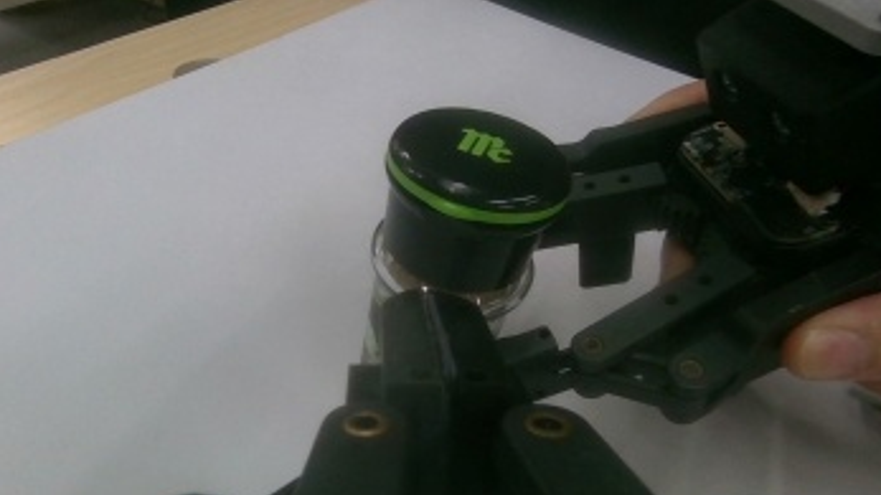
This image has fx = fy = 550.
Operator: is the black cap at (476,168) thinner than 0.07 m across
Robot: yes
Operator: Could you estimate how far the black cap at (476,168) is from the camera (metres)? No need to be exact.
Robot: ~0.11 m
